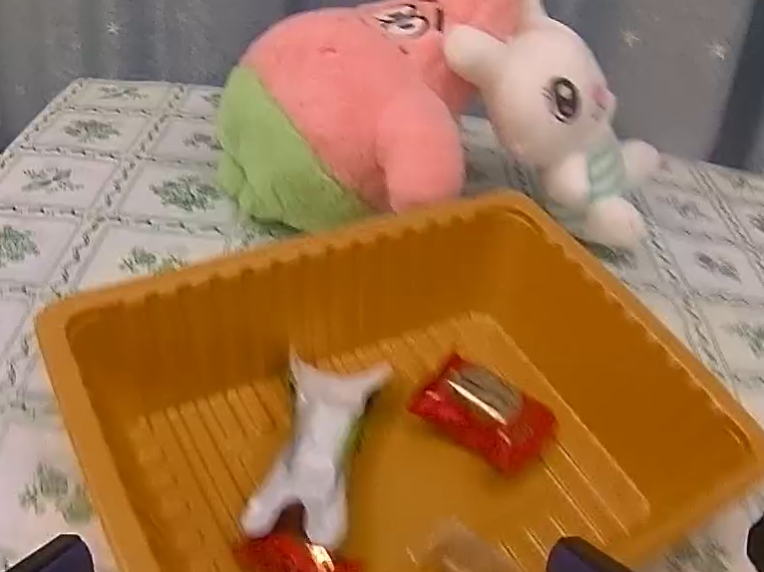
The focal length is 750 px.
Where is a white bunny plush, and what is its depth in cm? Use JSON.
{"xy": [548, 99], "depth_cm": 43.2}
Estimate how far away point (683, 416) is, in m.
0.324
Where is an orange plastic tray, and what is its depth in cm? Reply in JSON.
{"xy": [166, 374], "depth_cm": 34.7}
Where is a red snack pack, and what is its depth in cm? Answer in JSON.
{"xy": [492, 419], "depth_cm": 33.6}
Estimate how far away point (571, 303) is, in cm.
37.5
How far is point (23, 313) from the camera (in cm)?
40.0
